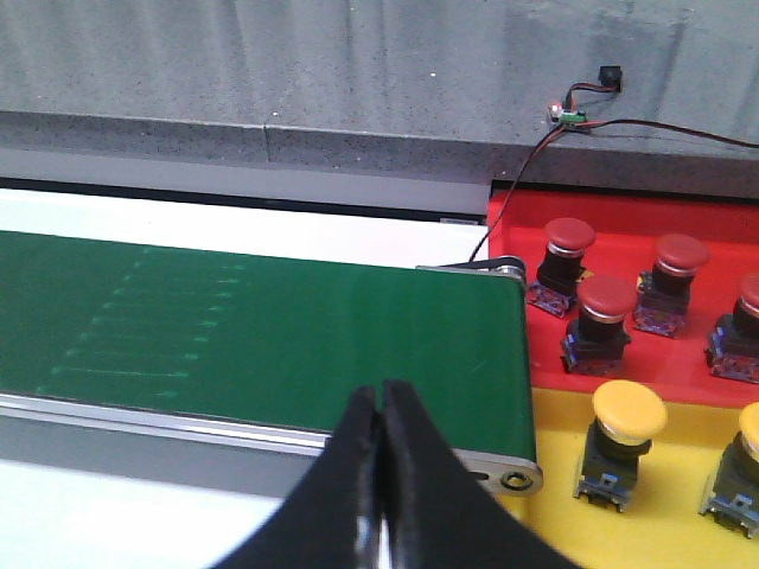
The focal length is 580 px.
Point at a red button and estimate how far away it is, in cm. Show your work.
Position in the image: (571, 234)
Edge pixels: (547, 234), (594, 234)
Size in the image = 594 − 547 = 47 px
Actual size ≈ 3.5 cm
Distance = focal length × actual size / size in the image = 580 × 3.5 / 47 = 43.2 cm
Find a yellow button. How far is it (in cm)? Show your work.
Position in the image: (631, 411)
Edge pixels: (611, 380), (648, 438)
Size in the image = √((648 − 611)² + (438 − 380)²) = 69 px
Actual size ≈ 3.6 cm
Distance = focal length × actual size / size in the image = 580 × 3.6 / 69 = 30.3 cm
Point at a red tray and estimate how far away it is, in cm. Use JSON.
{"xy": [629, 224], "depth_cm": 56.8}
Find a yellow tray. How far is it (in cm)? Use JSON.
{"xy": [662, 532], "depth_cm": 33.9}
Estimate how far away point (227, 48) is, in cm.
72.5
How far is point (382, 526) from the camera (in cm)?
9.1
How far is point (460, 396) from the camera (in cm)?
33.2
